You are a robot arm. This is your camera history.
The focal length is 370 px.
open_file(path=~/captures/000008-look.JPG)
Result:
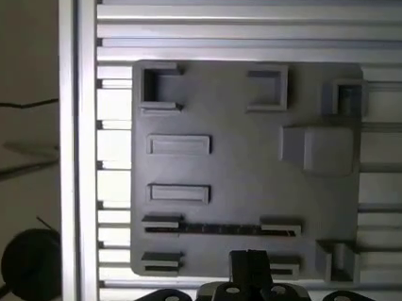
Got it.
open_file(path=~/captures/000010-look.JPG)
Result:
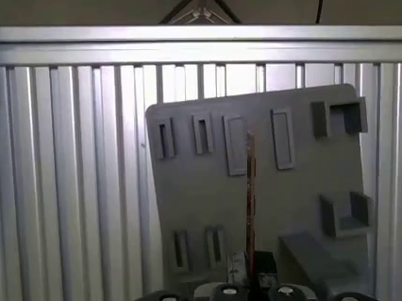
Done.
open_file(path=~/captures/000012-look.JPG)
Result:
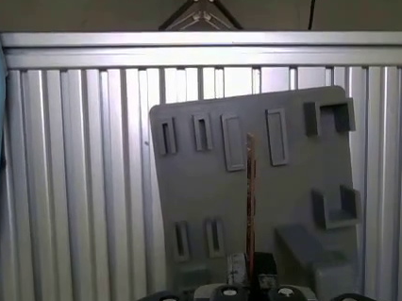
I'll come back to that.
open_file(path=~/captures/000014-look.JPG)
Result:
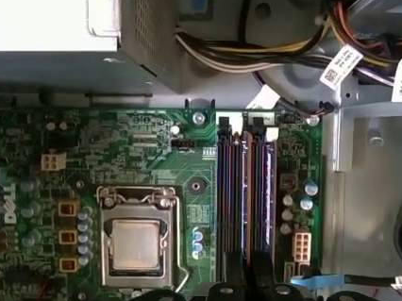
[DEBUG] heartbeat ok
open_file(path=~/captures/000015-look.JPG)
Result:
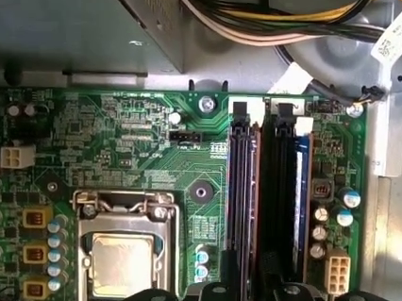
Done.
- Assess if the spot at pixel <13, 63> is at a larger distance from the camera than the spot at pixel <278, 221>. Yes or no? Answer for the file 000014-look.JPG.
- no
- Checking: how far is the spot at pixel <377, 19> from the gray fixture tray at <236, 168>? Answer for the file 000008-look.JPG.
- Approximately 194 millimetres.
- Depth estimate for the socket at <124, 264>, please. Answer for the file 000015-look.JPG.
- That's 187 millimetres.
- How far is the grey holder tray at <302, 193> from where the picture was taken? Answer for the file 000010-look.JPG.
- Around 364 millimetres.
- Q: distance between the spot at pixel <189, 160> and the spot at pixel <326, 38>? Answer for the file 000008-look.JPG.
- Roughly 173 millimetres in a straight line.
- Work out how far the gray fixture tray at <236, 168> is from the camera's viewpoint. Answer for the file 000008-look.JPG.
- I'd say 352 millimetres.
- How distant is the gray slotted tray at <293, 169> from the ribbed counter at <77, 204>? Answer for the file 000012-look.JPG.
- Best guess: 228 millimetres.
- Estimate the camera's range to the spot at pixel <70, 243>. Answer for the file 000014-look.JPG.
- I'd say 239 millimetres.
